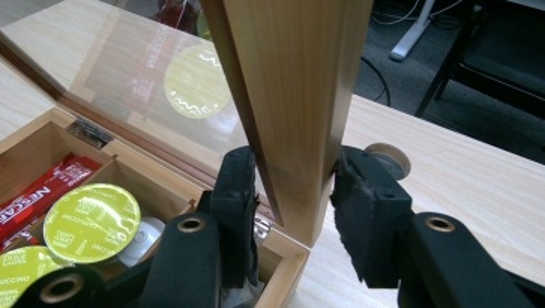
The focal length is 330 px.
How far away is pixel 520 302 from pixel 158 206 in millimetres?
223

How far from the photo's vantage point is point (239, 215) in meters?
0.072

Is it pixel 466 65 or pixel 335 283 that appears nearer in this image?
pixel 335 283

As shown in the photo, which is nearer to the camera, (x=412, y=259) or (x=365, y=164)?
(x=412, y=259)

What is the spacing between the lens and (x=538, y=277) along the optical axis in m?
0.271

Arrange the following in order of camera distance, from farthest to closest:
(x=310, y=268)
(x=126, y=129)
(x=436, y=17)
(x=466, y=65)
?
(x=436, y=17), (x=466, y=65), (x=310, y=268), (x=126, y=129)

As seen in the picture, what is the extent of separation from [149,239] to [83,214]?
0.047 m

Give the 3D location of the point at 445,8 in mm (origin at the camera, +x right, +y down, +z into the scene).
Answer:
(928, -784, 1751)

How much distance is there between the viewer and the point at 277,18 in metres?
0.054

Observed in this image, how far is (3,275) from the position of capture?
0.567ft

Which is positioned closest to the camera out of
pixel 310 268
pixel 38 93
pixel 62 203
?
pixel 62 203

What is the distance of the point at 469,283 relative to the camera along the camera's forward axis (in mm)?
55

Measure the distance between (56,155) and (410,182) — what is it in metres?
0.321

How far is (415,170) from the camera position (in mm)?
335

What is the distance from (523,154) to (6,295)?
153.2 cm

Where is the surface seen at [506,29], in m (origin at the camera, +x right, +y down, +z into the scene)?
(0.691, -0.368, 0.964)

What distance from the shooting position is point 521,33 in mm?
952

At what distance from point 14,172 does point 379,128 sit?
34.3 centimetres

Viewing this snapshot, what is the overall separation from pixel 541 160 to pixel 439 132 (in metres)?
1.183

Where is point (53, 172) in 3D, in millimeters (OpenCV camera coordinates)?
(-175, 14, 254)

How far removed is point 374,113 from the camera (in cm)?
38.7

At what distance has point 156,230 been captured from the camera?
231 millimetres

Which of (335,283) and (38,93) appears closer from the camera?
(335,283)
